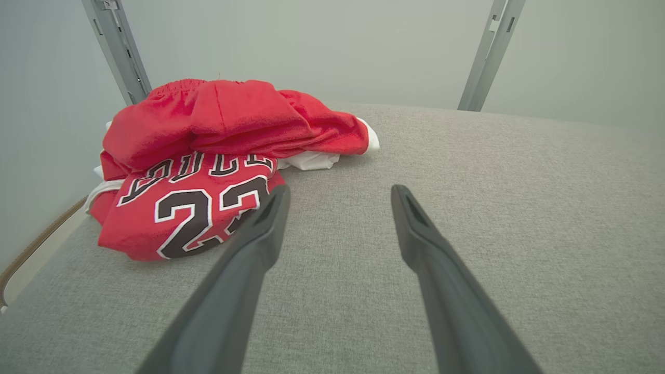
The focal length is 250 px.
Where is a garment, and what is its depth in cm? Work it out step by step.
Pixel: (199, 143)
Edges: (98, 220), (307, 94)
Size in the image = √((307 − 98)² + (220 − 94)²) = 244 px
Physical size ≈ 22.9 cm
Distance = focal length × physical size / size in the image = 250 × 22.9 / 244 = 23.5 cm
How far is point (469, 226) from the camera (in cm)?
24.2
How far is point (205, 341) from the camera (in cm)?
5.5
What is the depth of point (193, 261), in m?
0.21
